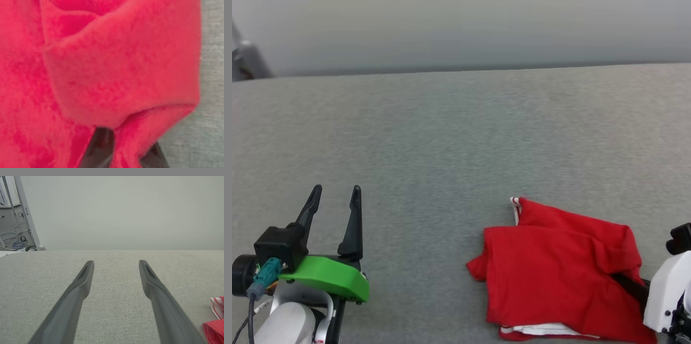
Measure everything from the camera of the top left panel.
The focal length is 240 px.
(1) distance camera the spot at pixel 42,128
1. 11.3 centimeters
2. 5.3 centimeters
Solution: 1.
(2) What's the depth of the spot at pixel 213,13 in this frame?
1. 10.9 centimeters
2. 15.6 centimeters
Solution: 1.
(3) How far is it from the spot at pixel 213,73 over to the spot at pixel 213,13?
1. 2.7 centimeters
2. 16.9 centimeters
3. 9.2 centimeters
4. 5.0 centimeters
Solution: 1.
(4) How far does the spot at pixel 28,163 lie from the point of view of this shot?
1. 32.8 centimeters
2. 11.5 centimeters
3. 16.3 centimeters
4. 23.1 centimeters
Solution: 2.
(5) What's the z-distance of the spot at pixel 213,73 from the camera?
1. 6.9 centimeters
2. 4.5 centimeters
3. 10.8 centimeters
Solution: 3.
(6) How far does the camera sit from the spot at pixel 15,157?
1. 7.1 centimeters
2. 11.8 centimeters
Solution: 2.
